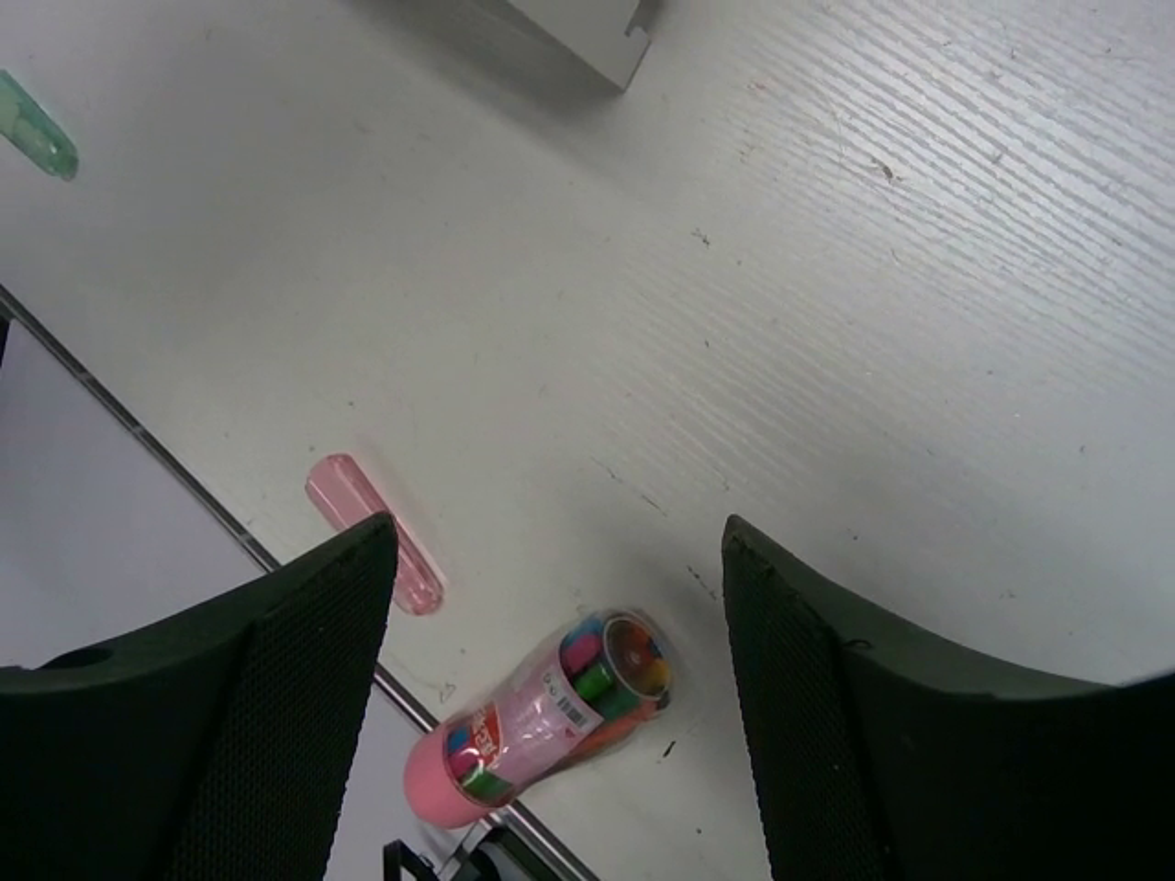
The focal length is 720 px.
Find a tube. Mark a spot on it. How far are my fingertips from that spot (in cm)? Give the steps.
Where the fingertips would meet: pixel (557, 531), depth ≈ 14.9 cm
Tube: pixel (542, 720), depth ≈ 25.8 cm
Ahead = object depth − fingertip depth = 25.8 − 14.9 = 10.9 cm
Right of the fingertips ≈ -1.0 cm
Down from the fingertips ≈ 8.0 cm
Distance = √(ahead² + right² + down²) = √(10.9² + (-1.0)² + 8.0²) = 13.6 cm
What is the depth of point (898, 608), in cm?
24.2
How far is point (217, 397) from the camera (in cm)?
37.1
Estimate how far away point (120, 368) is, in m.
0.402
